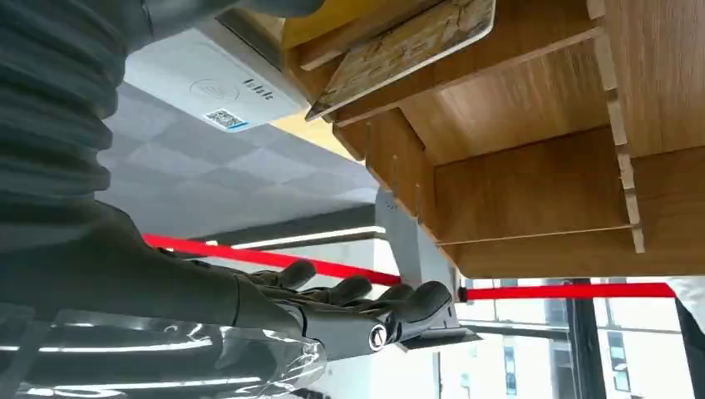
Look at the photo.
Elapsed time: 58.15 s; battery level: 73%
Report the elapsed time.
The elapsed time is 58.15 s.

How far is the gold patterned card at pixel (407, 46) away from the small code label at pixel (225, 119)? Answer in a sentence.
The direct distance between the gold patterned card at pixel (407, 46) and the small code label at pixel (225, 119) works out to 0.201 metres.

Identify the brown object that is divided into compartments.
It is a wooden shelf or tray-like unit with dividers.

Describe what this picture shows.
A dark robotic hand reaches out near a wooden compartment unit and a white box with a code label, with a red band and bright windows in the background.

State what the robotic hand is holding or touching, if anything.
The robotic hand does not clearly appear to be holding anything.

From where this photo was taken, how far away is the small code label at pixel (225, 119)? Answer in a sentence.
The camera sees the small code label at pixel (225, 119) at a depth of 0.264 metres.

